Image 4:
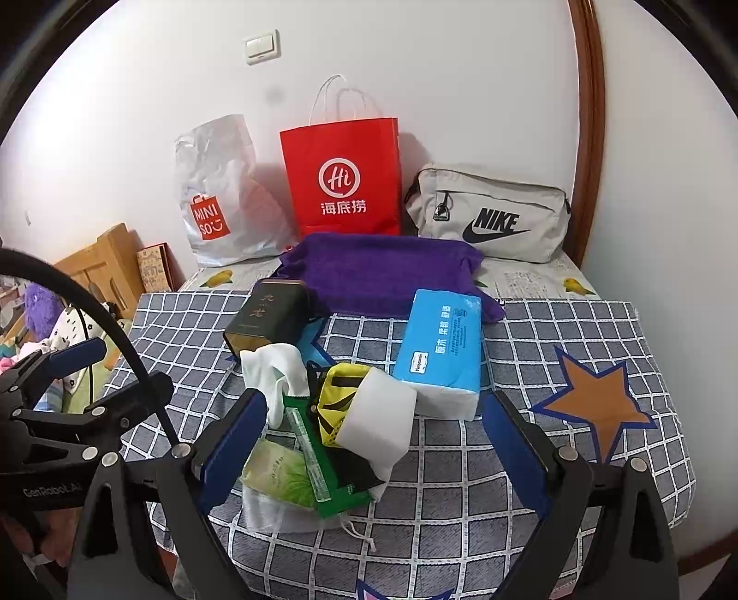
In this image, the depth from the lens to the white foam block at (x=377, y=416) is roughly 0.217 m.
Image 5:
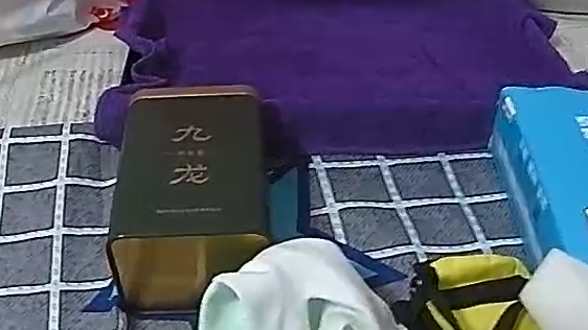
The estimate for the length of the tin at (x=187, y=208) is 0.131 m.
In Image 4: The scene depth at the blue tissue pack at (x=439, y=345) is 0.288 m.
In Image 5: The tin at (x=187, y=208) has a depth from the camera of 0.304 m.
